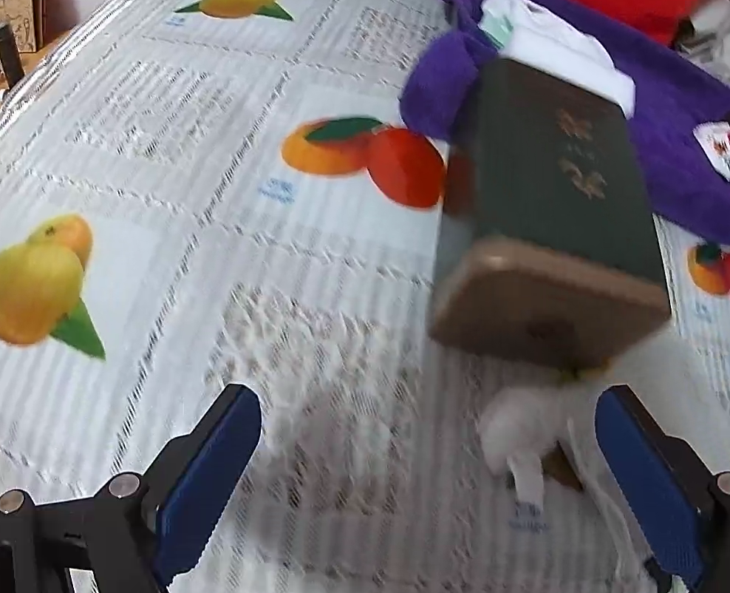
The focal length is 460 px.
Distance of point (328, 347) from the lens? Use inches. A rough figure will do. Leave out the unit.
7
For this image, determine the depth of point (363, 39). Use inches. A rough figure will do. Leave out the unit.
11
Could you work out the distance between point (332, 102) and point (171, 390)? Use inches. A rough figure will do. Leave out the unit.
7
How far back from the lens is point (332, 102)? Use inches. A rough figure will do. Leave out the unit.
9
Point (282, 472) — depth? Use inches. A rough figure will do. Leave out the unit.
6
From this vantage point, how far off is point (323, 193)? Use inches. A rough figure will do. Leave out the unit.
8
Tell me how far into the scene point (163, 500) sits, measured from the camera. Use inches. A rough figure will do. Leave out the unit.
3
